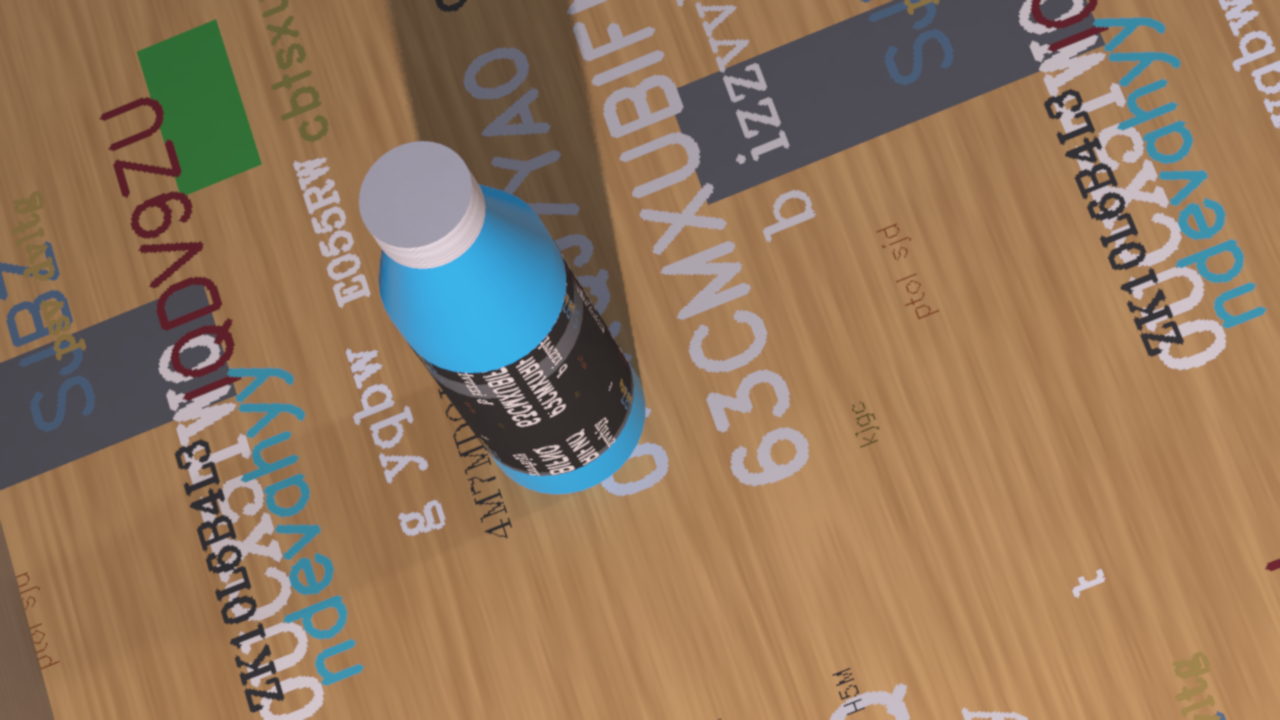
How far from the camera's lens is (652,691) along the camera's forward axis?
118.1cm

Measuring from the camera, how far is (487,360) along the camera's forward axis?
112.2 centimetres

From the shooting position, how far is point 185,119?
1.289m

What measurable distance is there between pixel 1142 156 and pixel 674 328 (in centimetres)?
14.3

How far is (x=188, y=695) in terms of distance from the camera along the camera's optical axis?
121.4 centimetres

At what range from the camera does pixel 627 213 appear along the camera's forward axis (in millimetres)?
1241

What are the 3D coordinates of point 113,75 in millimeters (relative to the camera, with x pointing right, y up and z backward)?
(-162, 87, -1301)

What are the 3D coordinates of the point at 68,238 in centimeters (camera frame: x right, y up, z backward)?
(-17.3, 3.7, -128.2)

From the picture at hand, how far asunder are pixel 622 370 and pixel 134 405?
6.26 inches

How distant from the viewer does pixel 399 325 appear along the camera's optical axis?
1.120 m

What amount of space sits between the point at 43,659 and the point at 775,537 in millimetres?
218

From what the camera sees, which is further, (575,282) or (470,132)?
(470,132)

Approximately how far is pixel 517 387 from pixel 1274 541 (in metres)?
0.211

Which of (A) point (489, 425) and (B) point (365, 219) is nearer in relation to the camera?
(B) point (365, 219)

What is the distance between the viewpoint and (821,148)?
4.049ft

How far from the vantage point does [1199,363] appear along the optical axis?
1.181 m

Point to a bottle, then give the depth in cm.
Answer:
[500, 321], 111.0 cm

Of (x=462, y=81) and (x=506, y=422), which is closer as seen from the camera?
(x=506, y=422)
